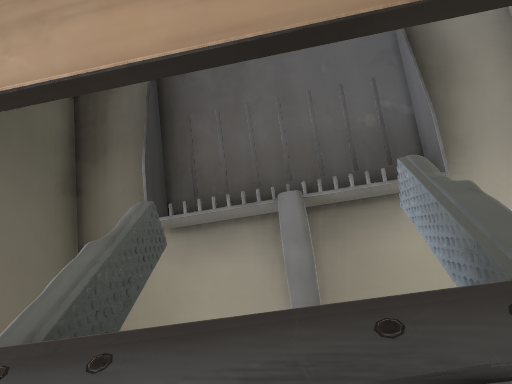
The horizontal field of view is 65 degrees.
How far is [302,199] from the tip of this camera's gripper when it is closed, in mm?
136

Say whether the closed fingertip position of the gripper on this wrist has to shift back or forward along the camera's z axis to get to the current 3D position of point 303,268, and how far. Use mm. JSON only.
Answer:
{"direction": "forward", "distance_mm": 115}

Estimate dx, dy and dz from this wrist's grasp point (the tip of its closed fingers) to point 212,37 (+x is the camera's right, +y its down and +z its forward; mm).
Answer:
(-30, -82, 13)

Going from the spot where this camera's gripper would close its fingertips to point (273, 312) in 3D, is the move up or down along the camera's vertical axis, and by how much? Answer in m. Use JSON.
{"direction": "down", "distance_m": 0.017}

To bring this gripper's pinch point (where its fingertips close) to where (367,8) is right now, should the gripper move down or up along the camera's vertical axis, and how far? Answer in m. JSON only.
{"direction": "up", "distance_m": 0.091}

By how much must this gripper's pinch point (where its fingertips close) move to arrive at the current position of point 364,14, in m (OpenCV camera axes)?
(0.042, -0.088, 0.003)

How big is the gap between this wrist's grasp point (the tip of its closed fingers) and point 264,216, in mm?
186

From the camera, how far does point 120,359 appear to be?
0.234 feet

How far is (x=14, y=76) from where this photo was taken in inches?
8.43

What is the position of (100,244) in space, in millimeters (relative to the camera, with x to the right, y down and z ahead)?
(-58, 19, 149)

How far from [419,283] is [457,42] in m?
0.22

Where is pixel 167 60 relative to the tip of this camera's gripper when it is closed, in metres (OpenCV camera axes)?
(-0.054, -0.072, 0.018)

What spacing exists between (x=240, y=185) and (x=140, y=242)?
216 mm

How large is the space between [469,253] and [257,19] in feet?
0.48

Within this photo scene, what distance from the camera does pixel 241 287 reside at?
0.36 m

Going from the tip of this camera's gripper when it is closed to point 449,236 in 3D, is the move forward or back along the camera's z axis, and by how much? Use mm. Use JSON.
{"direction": "back", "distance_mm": 63}

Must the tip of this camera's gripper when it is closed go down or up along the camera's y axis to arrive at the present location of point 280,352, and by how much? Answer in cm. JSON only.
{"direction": "down", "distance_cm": 2.0}

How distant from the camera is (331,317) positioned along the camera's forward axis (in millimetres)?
70

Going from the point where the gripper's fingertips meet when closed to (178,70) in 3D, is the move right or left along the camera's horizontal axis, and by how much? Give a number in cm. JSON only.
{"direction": "left", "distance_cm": 5.0}

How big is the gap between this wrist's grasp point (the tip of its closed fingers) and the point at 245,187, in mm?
191
